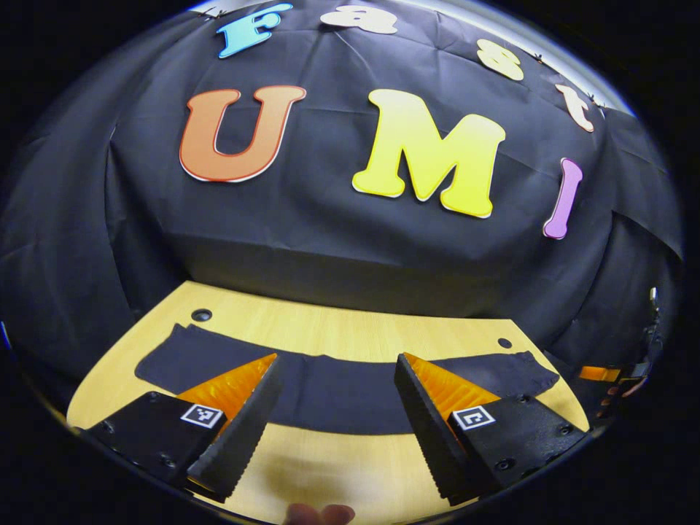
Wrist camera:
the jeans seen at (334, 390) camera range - 0.35 metres
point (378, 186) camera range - 0.46 metres
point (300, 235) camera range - 0.50 metres
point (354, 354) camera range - 0.45 metres
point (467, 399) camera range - 0.08 metres
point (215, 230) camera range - 0.49 metres
